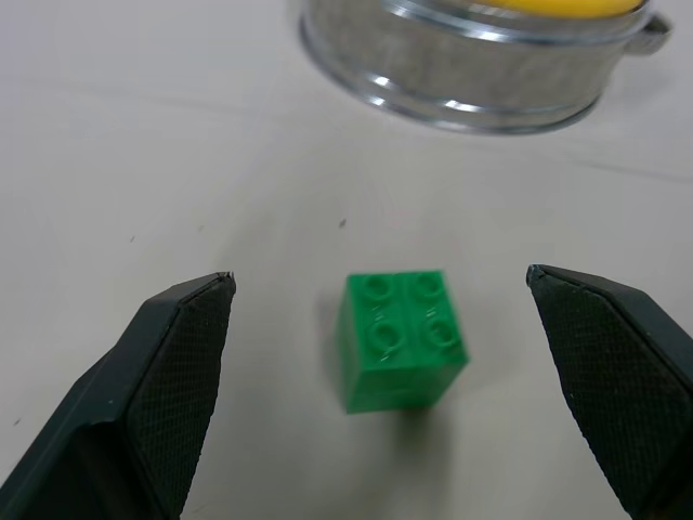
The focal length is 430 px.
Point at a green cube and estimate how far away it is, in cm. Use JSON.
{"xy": [405, 338], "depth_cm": 11.6}
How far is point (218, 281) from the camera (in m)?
0.095
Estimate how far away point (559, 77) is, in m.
0.232
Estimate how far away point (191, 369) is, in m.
0.074
